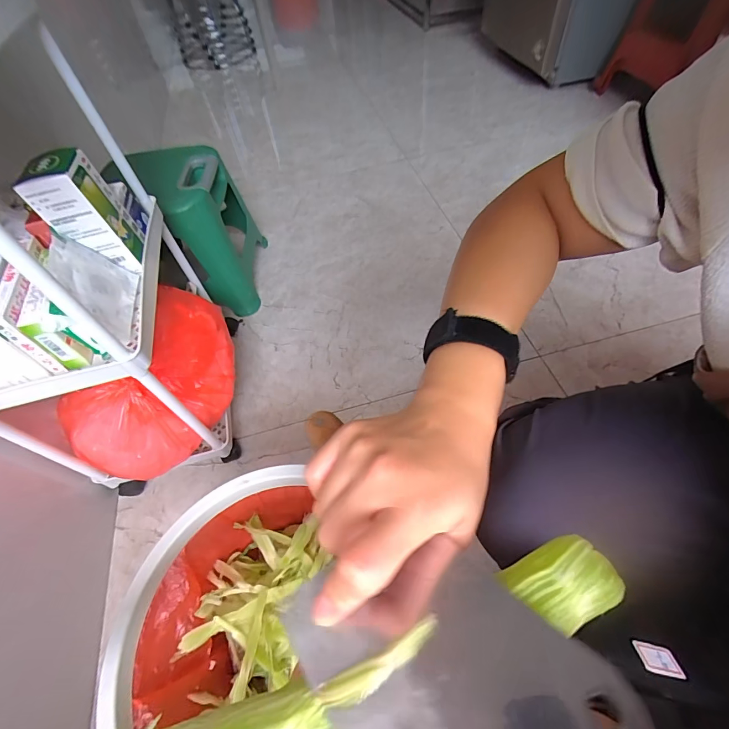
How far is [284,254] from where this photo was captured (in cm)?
101.5

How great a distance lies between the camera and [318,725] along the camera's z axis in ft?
0.458

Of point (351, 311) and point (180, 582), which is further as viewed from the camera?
point (351, 311)

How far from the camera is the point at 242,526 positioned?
35.8 cm

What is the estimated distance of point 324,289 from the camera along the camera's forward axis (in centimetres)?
86.0

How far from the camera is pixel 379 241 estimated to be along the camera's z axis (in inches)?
36.71

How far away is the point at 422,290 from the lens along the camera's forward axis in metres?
0.842

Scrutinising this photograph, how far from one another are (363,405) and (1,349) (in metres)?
0.484

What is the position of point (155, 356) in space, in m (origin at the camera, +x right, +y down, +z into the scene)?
(-0.273, -0.010, 0.486)

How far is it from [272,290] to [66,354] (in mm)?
527

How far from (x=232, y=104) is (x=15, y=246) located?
8.072 ft

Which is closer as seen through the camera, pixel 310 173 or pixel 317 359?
pixel 317 359

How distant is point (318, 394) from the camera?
27.91 inches

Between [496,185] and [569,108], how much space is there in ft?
1.235

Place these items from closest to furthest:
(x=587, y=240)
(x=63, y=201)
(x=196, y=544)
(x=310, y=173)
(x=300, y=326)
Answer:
(x=587, y=240), (x=196, y=544), (x=63, y=201), (x=300, y=326), (x=310, y=173)

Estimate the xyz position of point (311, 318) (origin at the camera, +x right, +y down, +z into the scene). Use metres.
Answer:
(-0.116, -0.101, 0.816)

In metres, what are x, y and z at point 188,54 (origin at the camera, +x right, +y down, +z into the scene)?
(-0.973, -1.713, 2.052)

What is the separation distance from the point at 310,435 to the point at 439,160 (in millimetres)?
1094

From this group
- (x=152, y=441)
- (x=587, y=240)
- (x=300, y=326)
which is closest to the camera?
(x=587, y=240)

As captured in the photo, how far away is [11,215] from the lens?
0.457m

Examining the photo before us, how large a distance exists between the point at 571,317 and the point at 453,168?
61.6 cm

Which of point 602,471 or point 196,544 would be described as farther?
point 196,544

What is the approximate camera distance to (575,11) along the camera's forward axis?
101.0cm
